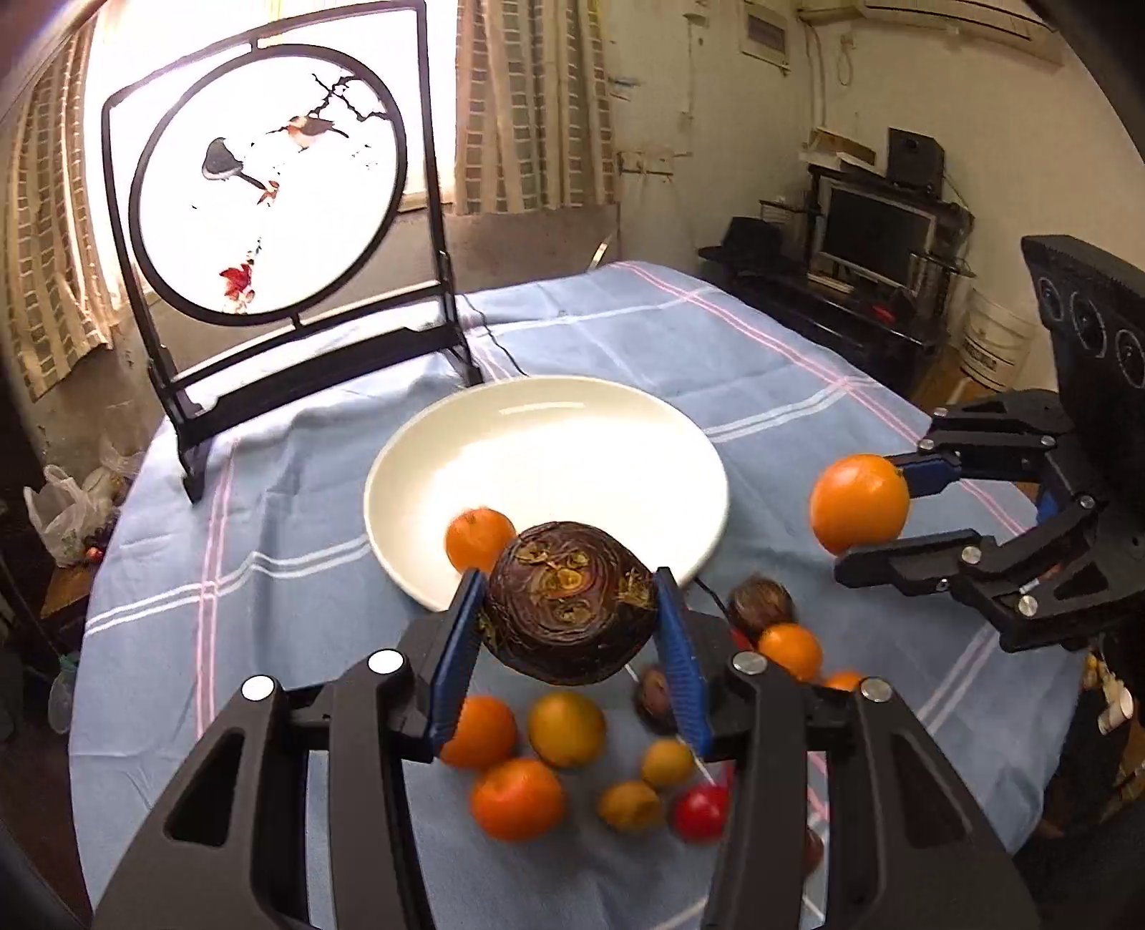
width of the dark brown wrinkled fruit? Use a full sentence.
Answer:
For the dark brown wrinkled fruit, the width is 1.6 inches.
